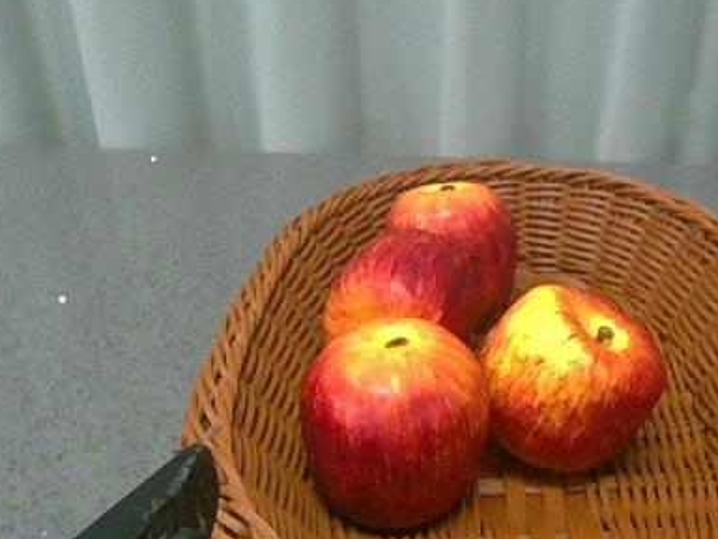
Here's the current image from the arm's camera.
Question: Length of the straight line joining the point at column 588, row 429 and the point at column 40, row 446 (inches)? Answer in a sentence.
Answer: Taking depth into account, the point at column 588, row 429 and the point at column 40, row 446 are 9.1 inches apart.

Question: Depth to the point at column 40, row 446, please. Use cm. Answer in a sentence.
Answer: The point at column 40, row 446 lies at roughly 33.4 centimetres from the camera.

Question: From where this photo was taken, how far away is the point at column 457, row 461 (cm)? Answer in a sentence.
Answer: Along the camera's viewing axis, the point at column 457, row 461 is 24.4 centimetres out.

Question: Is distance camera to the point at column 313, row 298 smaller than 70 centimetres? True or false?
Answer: True

